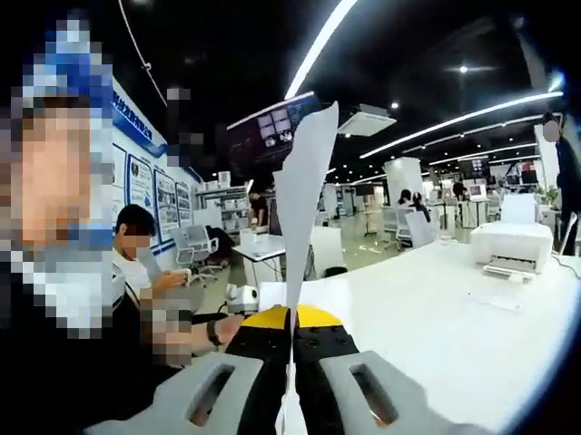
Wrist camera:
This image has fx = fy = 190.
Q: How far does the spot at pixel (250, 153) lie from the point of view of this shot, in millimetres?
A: 975 mm.
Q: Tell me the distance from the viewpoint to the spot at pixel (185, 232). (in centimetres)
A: 324.3 cm.
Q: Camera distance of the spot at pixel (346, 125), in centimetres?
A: 305.4 cm.
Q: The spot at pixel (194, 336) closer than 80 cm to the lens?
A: Yes.
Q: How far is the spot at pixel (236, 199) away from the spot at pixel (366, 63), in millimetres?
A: 4323 mm.
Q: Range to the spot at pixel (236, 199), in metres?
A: 4.962 m.
